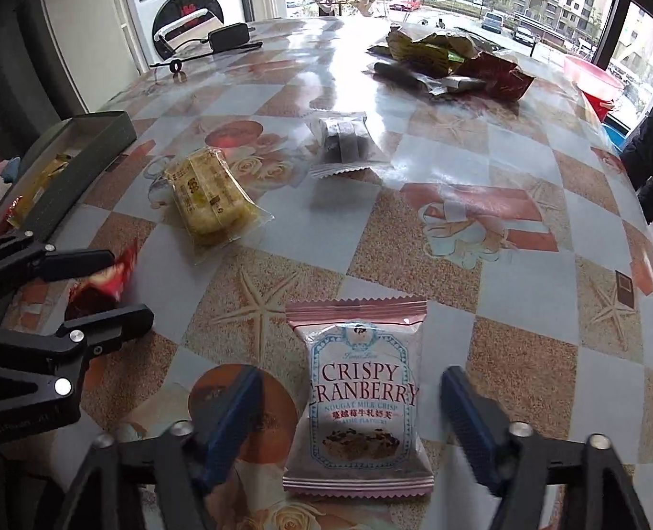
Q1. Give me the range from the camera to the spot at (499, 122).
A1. Approximately 21.4 cm

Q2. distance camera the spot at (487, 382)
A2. Approximately 11.0 cm

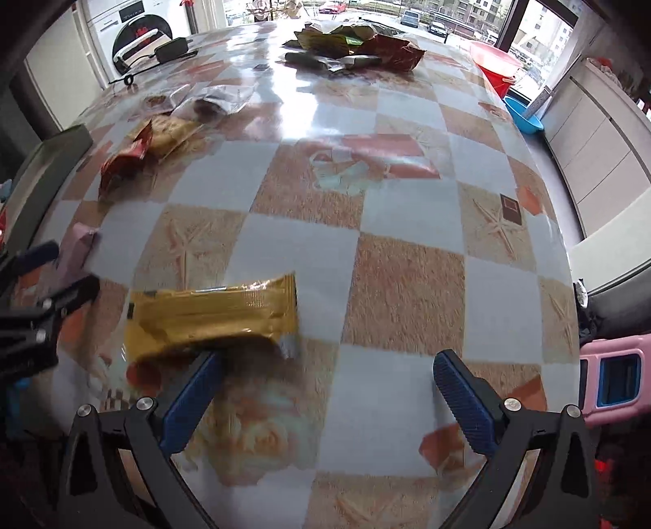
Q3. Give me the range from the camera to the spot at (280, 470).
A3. Approximately 9.0 cm

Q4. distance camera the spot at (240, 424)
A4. Approximately 9.8 cm

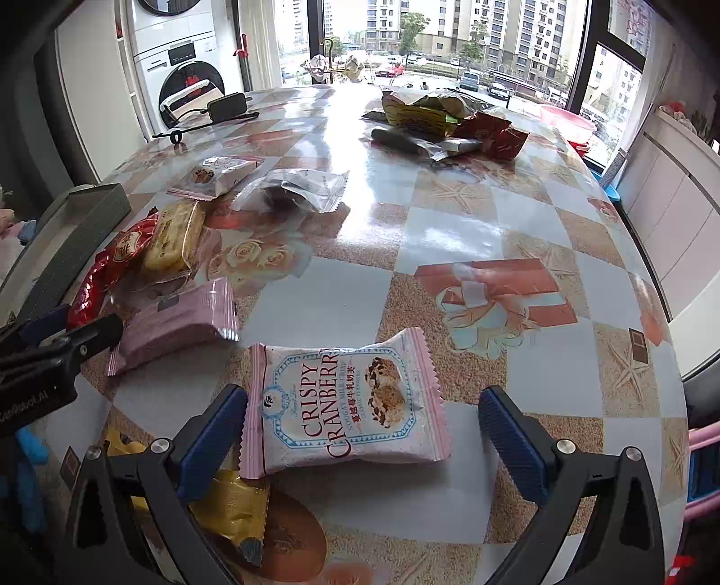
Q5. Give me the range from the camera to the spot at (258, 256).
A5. Approximately 15.9 cm

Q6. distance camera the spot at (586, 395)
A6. Approximately 10.7 cm

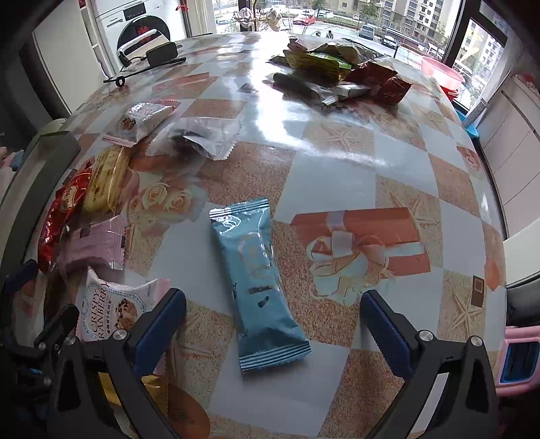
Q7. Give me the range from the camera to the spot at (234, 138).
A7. Approximately 14.7 cm

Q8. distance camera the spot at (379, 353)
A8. Approximately 9.6 cm

